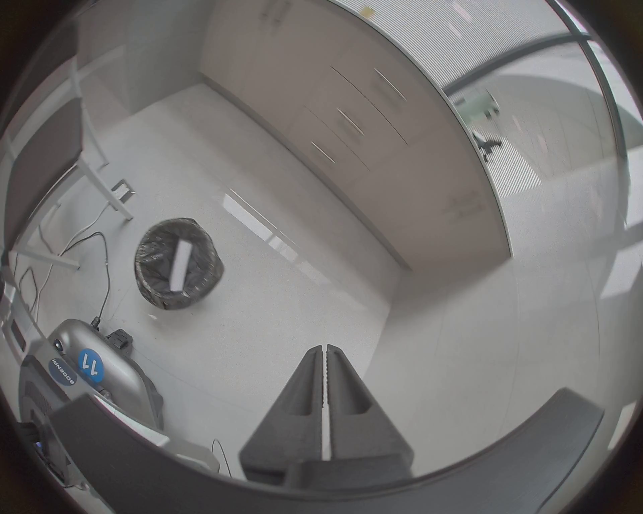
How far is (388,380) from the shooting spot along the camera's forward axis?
2.642ft

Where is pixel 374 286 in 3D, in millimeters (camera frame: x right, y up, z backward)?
(355, -198, -1120)

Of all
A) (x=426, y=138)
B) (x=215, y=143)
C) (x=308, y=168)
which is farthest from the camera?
(x=308, y=168)

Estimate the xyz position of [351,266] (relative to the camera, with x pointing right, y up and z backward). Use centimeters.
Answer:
(18.0, -5.8, -103.8)

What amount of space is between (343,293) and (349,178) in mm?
636

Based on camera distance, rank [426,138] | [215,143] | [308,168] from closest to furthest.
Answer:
[426,138] < [215,143] < [308,168]

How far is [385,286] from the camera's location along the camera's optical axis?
1.18 metres

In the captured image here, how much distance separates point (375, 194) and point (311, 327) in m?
0.76

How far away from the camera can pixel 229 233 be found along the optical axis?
0.71m

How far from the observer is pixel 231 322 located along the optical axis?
646 mm

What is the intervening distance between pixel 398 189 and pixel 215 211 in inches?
33.97

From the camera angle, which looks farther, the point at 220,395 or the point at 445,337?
the point at 445,337

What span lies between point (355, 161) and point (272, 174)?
0.44 m

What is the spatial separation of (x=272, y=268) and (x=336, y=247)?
399 millimetres

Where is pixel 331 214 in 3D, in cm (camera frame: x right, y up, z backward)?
(6.1, 25.6, -102.9)

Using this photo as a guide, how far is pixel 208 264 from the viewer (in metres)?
0.44

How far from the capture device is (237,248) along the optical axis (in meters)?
0.72

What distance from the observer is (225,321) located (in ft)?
2.07

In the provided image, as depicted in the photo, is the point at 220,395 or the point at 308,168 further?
the point at 308,168

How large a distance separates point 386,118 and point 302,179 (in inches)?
22.27

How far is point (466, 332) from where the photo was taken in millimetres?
653

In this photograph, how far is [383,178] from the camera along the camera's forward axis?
30.27 inches
